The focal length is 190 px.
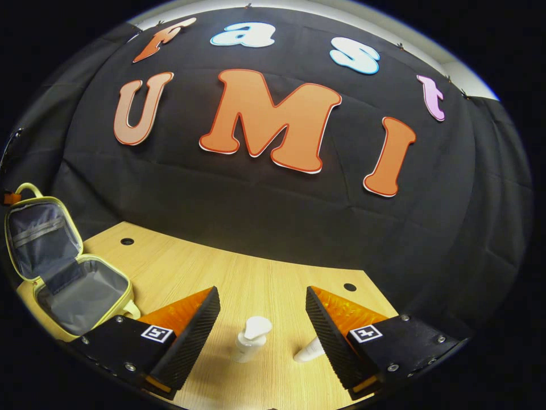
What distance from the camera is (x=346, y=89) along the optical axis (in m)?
0.394

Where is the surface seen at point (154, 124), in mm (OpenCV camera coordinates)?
(-357, -287, 415)

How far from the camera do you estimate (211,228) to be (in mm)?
574

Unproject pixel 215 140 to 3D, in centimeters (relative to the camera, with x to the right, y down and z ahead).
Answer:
(-15.5, -20.1, 45.1)

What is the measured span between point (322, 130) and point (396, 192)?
34.7 cm

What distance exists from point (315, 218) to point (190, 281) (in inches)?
16.95

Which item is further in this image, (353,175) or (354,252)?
(354,252)

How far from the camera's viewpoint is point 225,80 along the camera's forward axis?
37.8 cm

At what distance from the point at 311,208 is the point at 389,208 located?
0.294 meters

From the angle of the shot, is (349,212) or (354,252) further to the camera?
(354,252)

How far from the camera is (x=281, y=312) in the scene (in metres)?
0.392

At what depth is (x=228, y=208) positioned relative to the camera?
542mm

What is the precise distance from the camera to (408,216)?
1.827ft

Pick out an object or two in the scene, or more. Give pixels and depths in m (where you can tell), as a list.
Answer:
- white pump bottle (250, 339): 0.161 m
- white tube (310, 350)
- wooden table (247, 285): 0.472 m
- pale yellow suitcase (65, 267)

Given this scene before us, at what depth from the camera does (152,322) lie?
6.7cm

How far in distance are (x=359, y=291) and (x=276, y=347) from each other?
1.331 ft

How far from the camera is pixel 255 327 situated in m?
0.175
